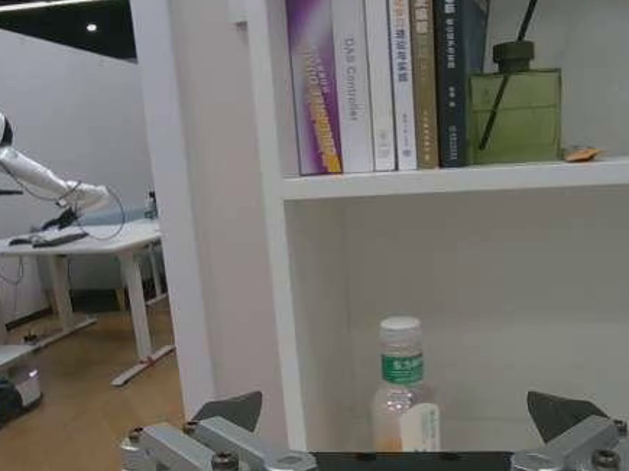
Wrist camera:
The image puts the surface at [233, 136] at a depth of 78 centimeters.
Checking the surface at [126, 259] against the surface at [509, 49], the one with less depth is the surface at [509, 49].
Of the surface at [190, 44] and the surface at [396, 139], the lower depth value goes to the surface at [396, 139].
The z-distance from the camera to the surface at [242, 94] is 77 centimeters.
Along the camera's viewing axis, the surface at [326, 215] is 67 centimeters out.
distance from the surface at [190, 44] to the surface at [509, 49] is roughly 42 centimeters
The real-world distance between the surface at [233, 136] and the surface at [242, 94] is approximately 6 centimeters.
